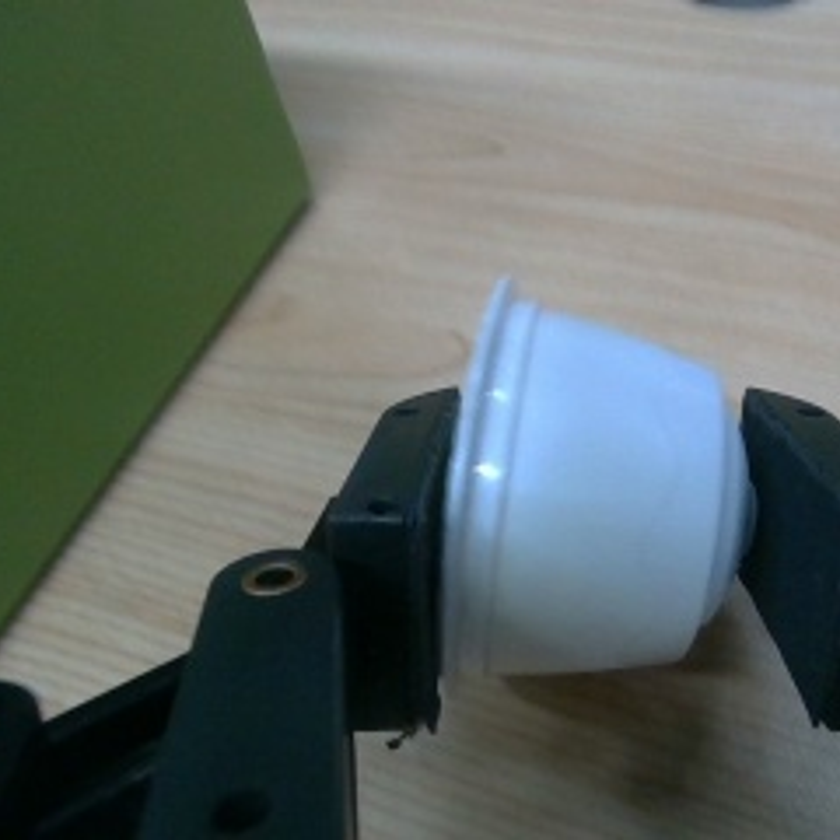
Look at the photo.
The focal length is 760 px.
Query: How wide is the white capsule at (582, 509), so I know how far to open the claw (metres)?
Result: Close to 0.034 m.
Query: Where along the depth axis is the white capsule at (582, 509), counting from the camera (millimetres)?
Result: That's 78 mm.
